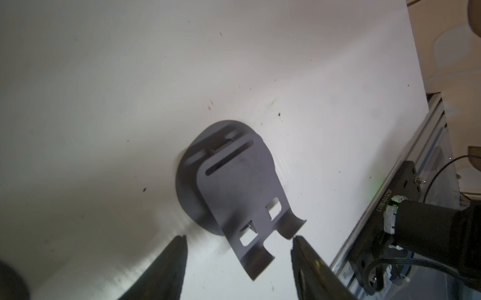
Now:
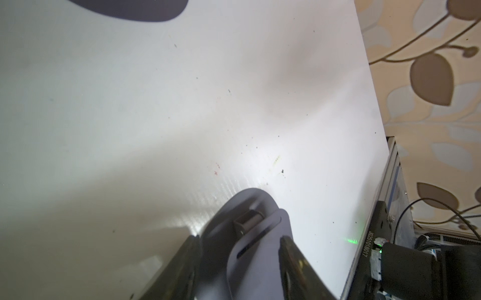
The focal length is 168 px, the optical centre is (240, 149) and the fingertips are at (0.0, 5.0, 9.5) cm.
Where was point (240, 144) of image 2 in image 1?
[234, 85]
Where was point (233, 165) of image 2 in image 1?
[226, 103]
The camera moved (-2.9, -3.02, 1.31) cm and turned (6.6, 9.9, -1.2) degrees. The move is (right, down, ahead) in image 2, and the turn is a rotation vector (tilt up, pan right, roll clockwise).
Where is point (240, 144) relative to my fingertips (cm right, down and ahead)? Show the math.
In image 1: (234, 85)
Lens distortion: small
Corrected for the turn = (234, 85) rotated by (-6.6, -9.9, 1.2) degrees = (206, 105)
Shift in y = 105 − 144 = -39 px
Pixels from centre = 105 − 149 = -44 px
Depth = (focal length × move down − pixels from centre × move ahead) ÷ shift = (168 × (-3.02) − (-44) × 1.31) ÷ (-39) = (-507.36 − (-57.64)) ÷ (-39) = -449.72 ÷ (-39) = 11.5 cm
Right of the camera = (x − centre x) × depth ÷ focal length = (240 − 240) × 11.5 ÷ 168 = 0.0 cm
Down from the camera = (y − centre y) × depth ÷ focal length = (144 − 149) × 11.5 ÷ 168 = -0.3 cm
Offset = (right, down, depth) − fingertips = (0.0, -0.3, 11.5) − (0.0, 5.0, 9.5) = (0.0, -5.3, 2.0) cm
Is that point where the fingertips would close? no
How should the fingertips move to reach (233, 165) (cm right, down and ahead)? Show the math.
In image 1: (226, 103)
Lens distortion: small
Corrected for the turn = (226, 103) rotated by (-6.6, -9.9, 1.2) degrees = (198, 122)
Shift in y = 122 − 165 = -43 px
Pixels from centre = 122 − 149 = -27 px
Depth = (focal length × move down − pixels from centre × move ahead) ÷ shift = (168 × (-3.02) − (-27) × 1.31) ÷ (-43) = (-507.36 − (-35.37)) ÷ (-43) = -471.99 ÷ (-43) = 11.0 cm
Right of the camera = (x − centre x) × depth ÷ focal length = (233 − 240) × 11.0 ÷ 168 = -0.5 cm
Down from the camera = (y − centre y) × depth ÷ focal length = (165 − 149) × 11.0 ÷ 168 = 1.0 cm
Offset = (right, down, depth) − fingertips = (-0.5, 1.0, 11.0) − (0.0, 5.0, 9.5) = (-0.5, -4.0, 1.5) cm
Is that point where the fingertips would close? no
